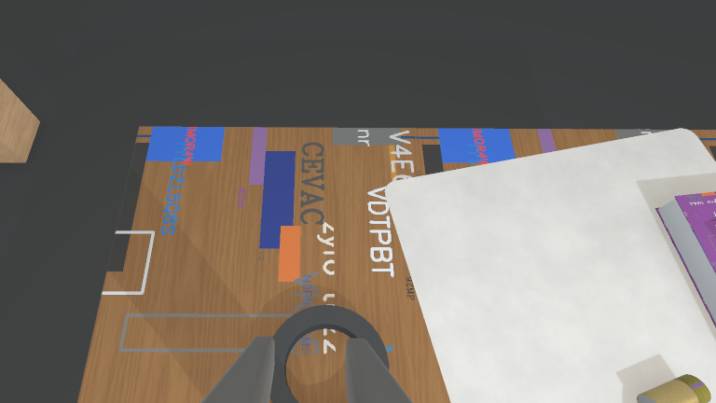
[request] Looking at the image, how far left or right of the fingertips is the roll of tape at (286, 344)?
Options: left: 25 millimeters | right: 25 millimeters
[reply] left: 25 millimeters
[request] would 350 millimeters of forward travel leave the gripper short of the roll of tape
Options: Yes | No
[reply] No
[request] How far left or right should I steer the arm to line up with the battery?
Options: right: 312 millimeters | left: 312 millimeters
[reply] right: 312 millimeters
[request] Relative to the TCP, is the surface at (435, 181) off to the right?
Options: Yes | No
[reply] Yes
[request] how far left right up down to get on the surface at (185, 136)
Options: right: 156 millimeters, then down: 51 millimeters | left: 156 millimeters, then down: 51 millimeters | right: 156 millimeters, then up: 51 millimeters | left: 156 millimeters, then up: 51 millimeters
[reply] left: 156 millimeters, then up: 51 millimeters
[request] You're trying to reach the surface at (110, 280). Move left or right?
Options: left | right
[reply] left
